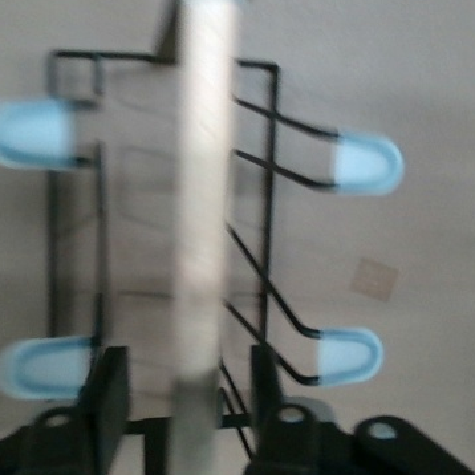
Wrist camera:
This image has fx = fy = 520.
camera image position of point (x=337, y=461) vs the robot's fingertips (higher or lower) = lower
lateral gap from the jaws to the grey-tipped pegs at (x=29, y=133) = 6.2 cm to the left
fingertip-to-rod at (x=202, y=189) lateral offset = 0.5 cm to the right
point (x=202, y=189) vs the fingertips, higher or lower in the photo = higher
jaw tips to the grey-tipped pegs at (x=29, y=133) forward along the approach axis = 3.6 cm
